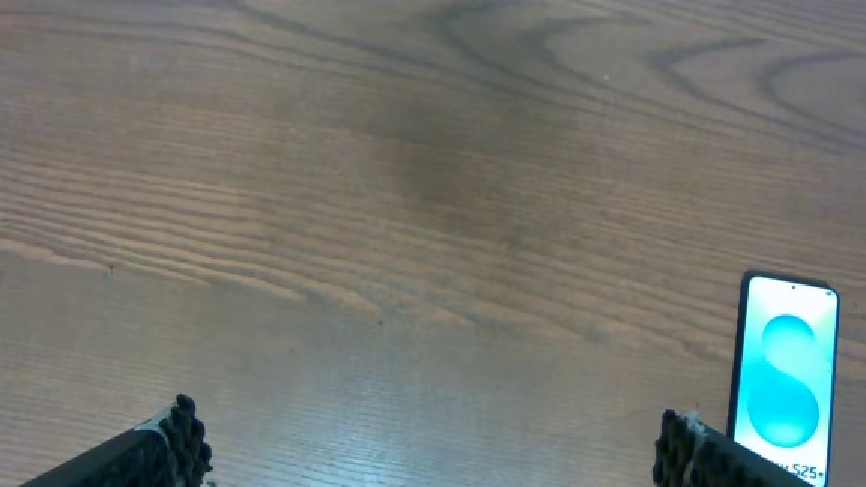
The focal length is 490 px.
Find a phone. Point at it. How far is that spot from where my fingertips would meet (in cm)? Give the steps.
Where the fingertips would meet: at (428, 443), depth ≈ 9.5 cm
Phone: at (785, 347), depth ≈ 37.9 cm
Forward = object depth - fingertip depth = 37.9 - 9.5 = 28.4 cm
Right of the fingertips ≈ 27.7 cm
Down from the fingertips ≈ 2.7 cm
Total distance = sqrt(forward^2 + right^2 + down^2) = sqrt(28.4^2 + 27.7^2 + 2.7^2) = 39.8 cm
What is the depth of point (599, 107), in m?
0.414
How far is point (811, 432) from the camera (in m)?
0.370
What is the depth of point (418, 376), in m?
0.376
